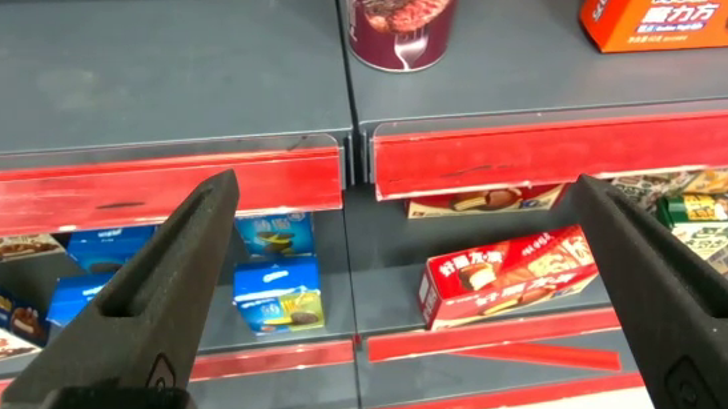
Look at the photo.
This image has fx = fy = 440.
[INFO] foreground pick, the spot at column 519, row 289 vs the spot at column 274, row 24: The spot at column 274, row 24
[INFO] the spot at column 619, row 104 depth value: 25.0 cm
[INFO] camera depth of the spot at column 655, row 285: 8.5 cm
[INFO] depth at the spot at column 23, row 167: 25.2 cm
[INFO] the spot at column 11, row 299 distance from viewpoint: 50.1 cm
